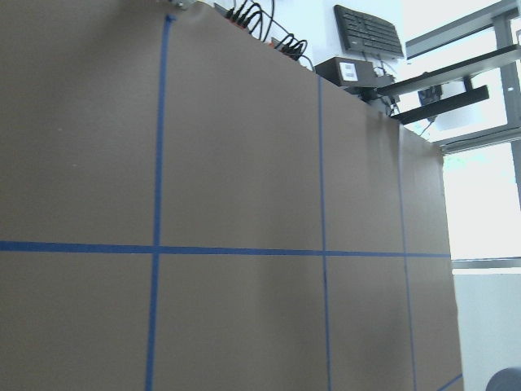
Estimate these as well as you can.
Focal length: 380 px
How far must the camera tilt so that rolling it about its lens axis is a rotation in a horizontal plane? 47 degrees
